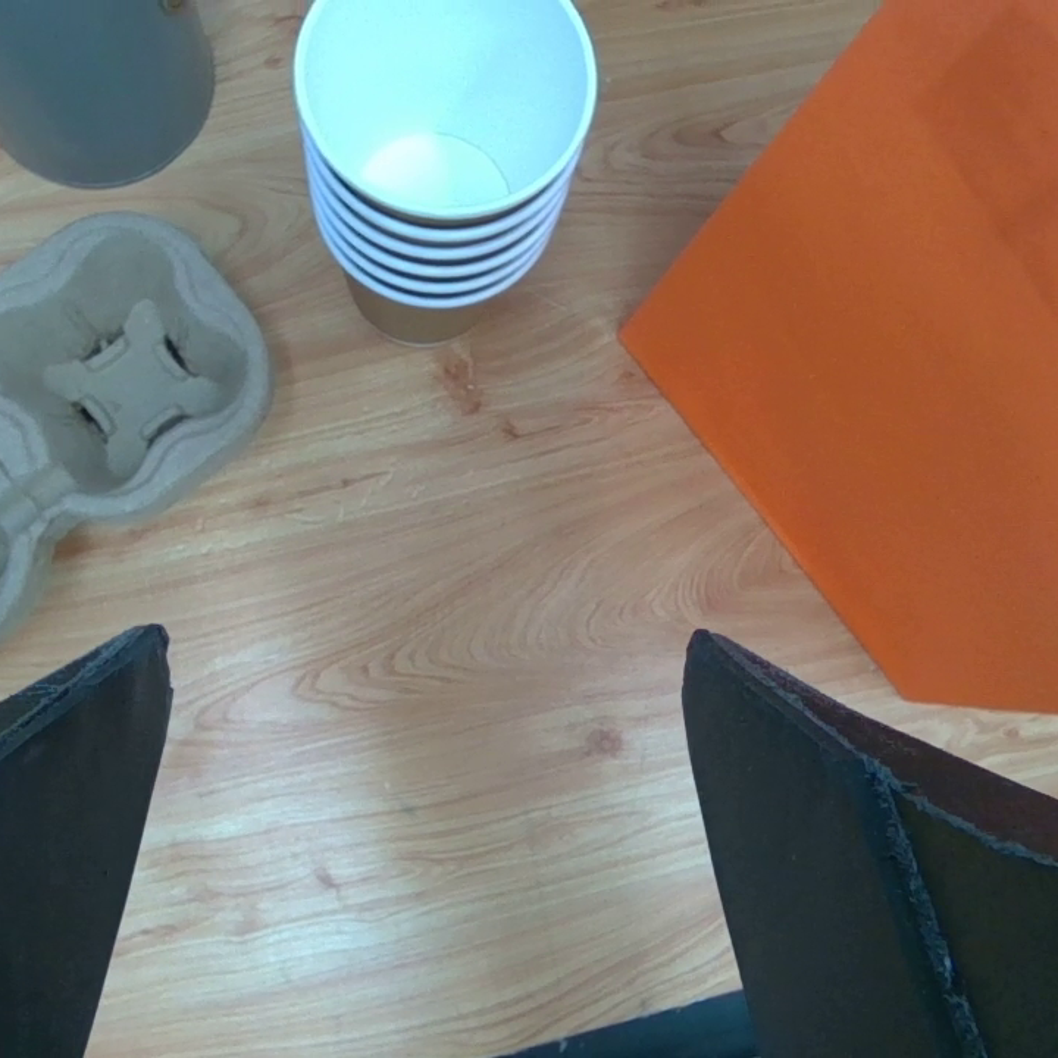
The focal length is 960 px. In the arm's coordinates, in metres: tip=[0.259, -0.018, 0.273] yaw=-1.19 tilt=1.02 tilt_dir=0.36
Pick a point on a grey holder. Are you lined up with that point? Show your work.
Grey holder: pixel (71, 77)
Where the gripper would land if it went straight down: (400, 671)
Error right in the image ≈ -0.126 m
Error up in the image ≈ 0.214 m
Image right, in the arm's axes = (cos(yaw), sin(yaw)) = (cos(-1.19), sin(-1.19)) = (0.372, -0.928)
Image up, in the arm's axes = (-sin(yaw), cos(yaw)) = (0.928, 0.372)
Move = error right × image right + error up × image up = -0.126 × (0.372, -0.928) + 0.214 × (0.928, 0.372) = (0.152, 0.197) m
New position = tip + move = (0.259, -0.018) + (0.152, 0.197) = (0.411, 0.179) m
Distance to move = √(0.152² + 0.197²) = 0.249 m
Lined up (within 0.02 m)? 0.249 ≥ 0.02, so no
